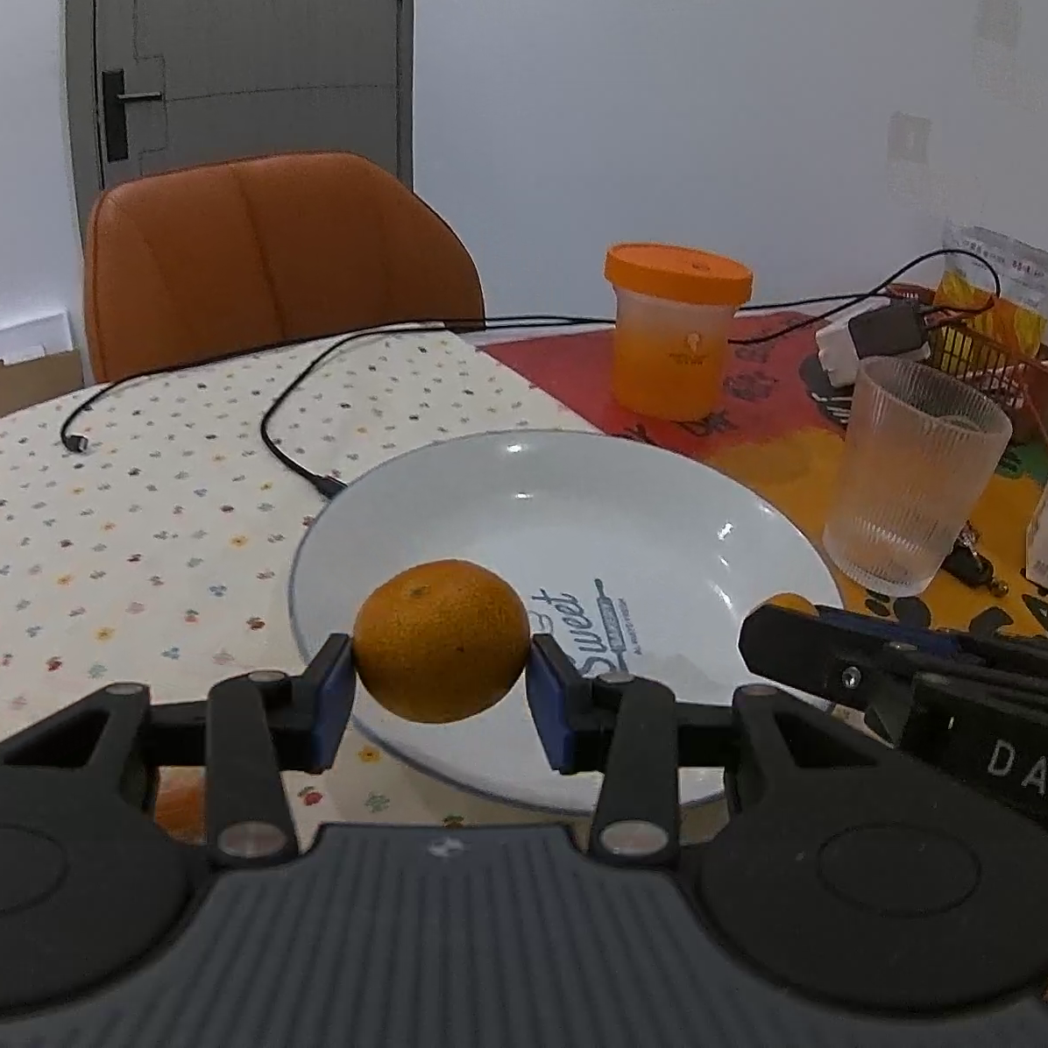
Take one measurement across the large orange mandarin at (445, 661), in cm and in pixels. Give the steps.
True size ≈ 3.7 cm
Opposite edges: (426, 564), (458, 721)
Apparent size = √((458 - 426)² + (721 - 564)²) = 160 px
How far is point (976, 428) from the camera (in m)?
0.250
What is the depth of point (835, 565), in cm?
29.0
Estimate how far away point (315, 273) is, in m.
0.682
